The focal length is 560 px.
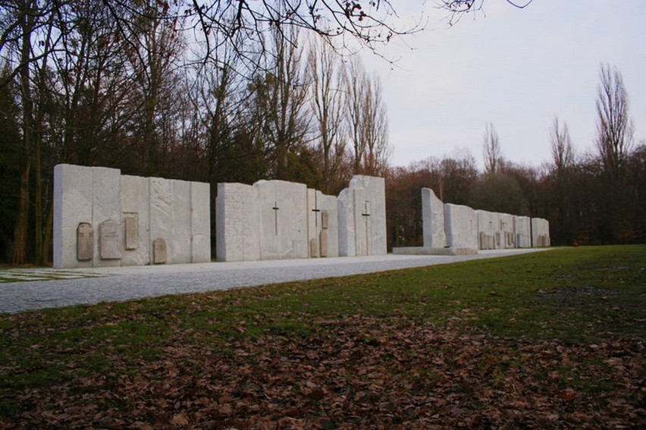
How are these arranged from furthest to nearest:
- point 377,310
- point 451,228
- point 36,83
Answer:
1. point 451,228
2. point 36,83
3. point 377,310

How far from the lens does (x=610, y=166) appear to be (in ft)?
151

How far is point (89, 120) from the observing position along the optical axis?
60.5 ft

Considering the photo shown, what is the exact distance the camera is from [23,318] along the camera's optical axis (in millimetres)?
5973

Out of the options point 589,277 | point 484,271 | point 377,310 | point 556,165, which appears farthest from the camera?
point 556,165

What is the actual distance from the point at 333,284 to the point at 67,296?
421 cm

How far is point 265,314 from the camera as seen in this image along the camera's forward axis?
21.7 feet

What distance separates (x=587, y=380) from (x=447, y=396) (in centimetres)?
102

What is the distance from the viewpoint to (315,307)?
7176mm

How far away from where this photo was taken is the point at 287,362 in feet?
15.9

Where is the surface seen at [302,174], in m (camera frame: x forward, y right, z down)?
(30.11, -1.07, -2.14)

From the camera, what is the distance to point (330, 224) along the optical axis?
23547 mm

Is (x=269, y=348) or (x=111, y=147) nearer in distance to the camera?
(x=269, y=348)

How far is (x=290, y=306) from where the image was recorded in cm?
725

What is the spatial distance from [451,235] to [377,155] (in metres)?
12.2

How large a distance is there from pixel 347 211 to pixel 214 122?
7055 millimetres

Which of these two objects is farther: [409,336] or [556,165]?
[556,165]

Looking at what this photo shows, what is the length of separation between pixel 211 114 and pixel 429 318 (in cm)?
2043

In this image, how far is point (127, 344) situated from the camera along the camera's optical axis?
5.09 metres

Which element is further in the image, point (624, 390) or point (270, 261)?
point (270, 261)

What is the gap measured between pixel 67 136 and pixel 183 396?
53.7 ft

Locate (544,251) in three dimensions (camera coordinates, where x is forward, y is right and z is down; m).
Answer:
(25.86, 10.16, 1.67)

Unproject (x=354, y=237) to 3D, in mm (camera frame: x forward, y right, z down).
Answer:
(24250, 1351, 977)
